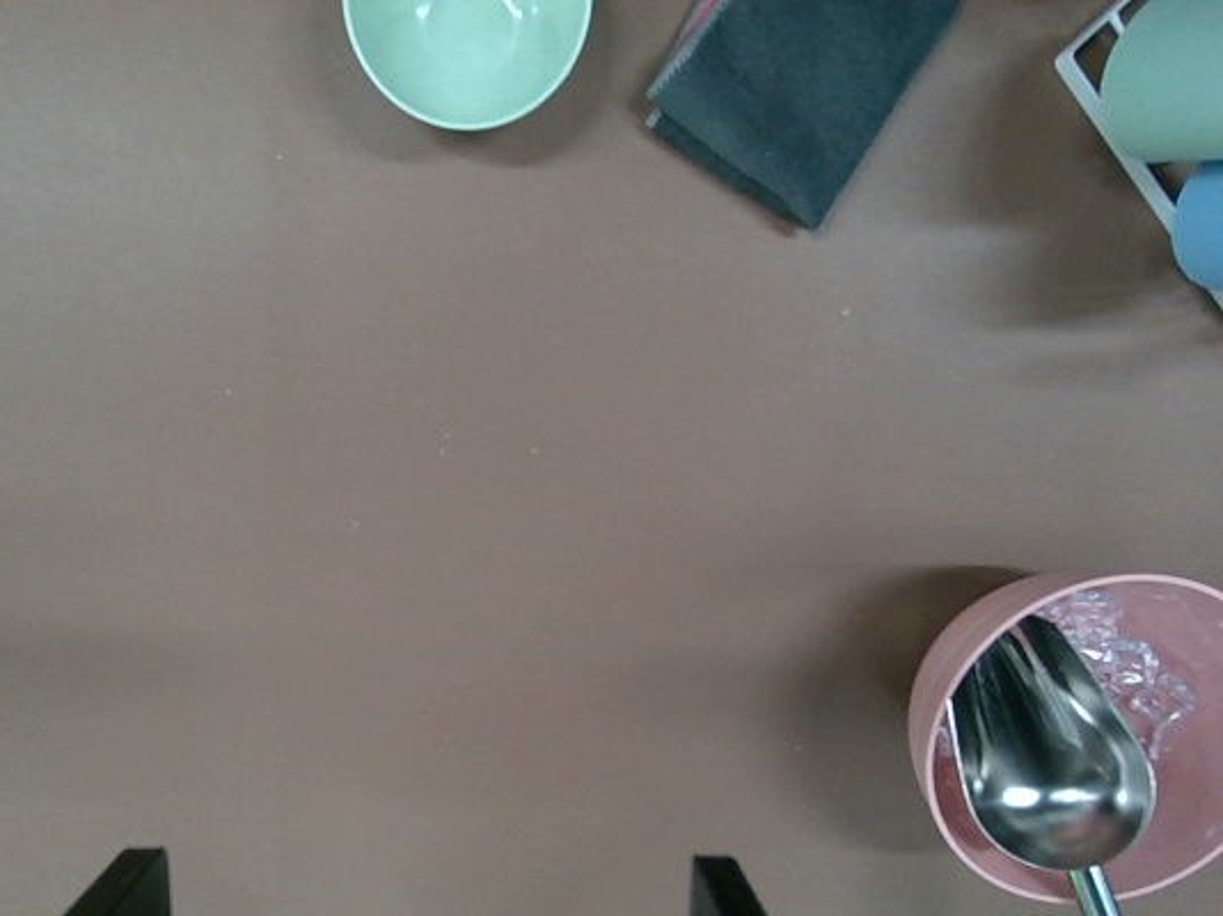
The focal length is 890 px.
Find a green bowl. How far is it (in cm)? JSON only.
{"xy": [456, 62], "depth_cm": 46.8}
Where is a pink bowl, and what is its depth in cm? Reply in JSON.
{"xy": [1169, 612], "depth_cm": 51.0}
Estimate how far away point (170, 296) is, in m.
0.514
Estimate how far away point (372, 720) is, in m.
0.581
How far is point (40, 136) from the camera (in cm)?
49.3
